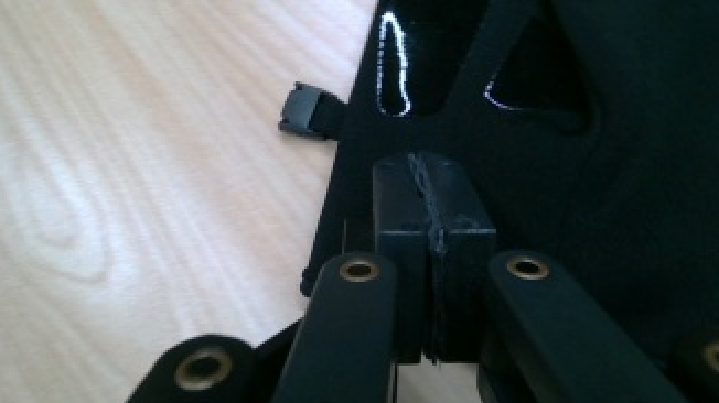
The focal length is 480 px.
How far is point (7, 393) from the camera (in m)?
0.108
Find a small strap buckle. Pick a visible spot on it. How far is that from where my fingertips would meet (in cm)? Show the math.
Where the fingertips would meet: pixel (409, 195), depth ≈ 11.2 cm
Small strap buckle: pixel (307, 113), depth ≈ 12.5 cm
Ahead = object depth - fingertip depth = 12.5 - 11.2 = 1.3 cm
Right of the fingertips ≈ -2.5 cm
Down from the fingertips ≈ -2.0 cm
Distance = √(ahead² + right² + down²) = √(1.3² + (-2.5)² + (-2.0)²) = 3.5 cm
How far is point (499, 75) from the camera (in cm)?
11.8
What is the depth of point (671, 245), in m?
0.093
